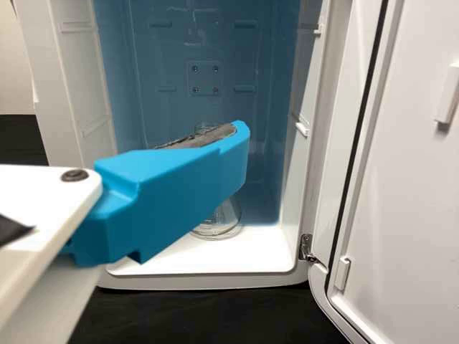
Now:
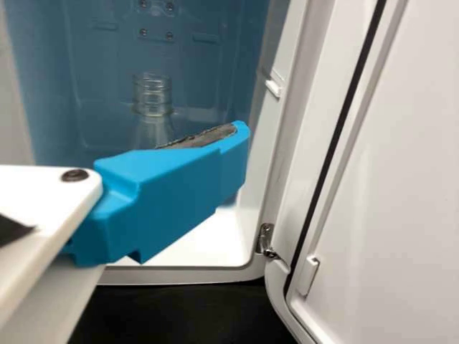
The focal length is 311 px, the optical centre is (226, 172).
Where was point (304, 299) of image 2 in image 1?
[342, 294]
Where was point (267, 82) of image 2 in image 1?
[296, 124]
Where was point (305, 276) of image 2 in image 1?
[340, 274]
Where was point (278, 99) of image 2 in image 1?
[306, 137]
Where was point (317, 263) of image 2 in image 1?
[348, 262]
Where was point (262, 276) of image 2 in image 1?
[306, 280]
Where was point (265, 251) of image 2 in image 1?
[306, 256]
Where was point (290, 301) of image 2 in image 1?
[330, 296]
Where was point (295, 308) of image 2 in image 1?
[335, 302]
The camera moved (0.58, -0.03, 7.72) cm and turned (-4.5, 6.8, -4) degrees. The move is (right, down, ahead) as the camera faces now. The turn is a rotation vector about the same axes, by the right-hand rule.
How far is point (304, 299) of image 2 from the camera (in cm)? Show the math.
In image 1: (342, 294)
Lens distortion: small
Without the rotation = (342, 294) rotated by (4.5, -6.8, 4) degrees = (292, 269)
Shift in y = 269 − 299 = -30 px
Pixels from centre = 269 − 172 = 97 px
Depth = (focal length × move down − pixels from centre × move ahead) / shift = (311 × (-0.03) − 97 × 7.72) / (-30) = (-9.33 − 748.84) / (-30) = -758.17 / (-30) = 25.3 cm
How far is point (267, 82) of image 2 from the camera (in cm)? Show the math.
In image 1: (296, 124)
Lens distortion: small
Without the rotation = (296, 124) rotated by (4.5, -6.8, 4) degrees = (263, 104)
Shift in y = 104 − 82 = 22 px
Pixels from centre = 104 − 172 = -68 px
Depth = (focal length × move down − pixels from centre × move ahead) / shift = (311 × (-0.03) − (-68) × 7.72) / 22 = (-9.33 − (-524.96)) / 22 = 515.63 / 22 = 23.4 cm
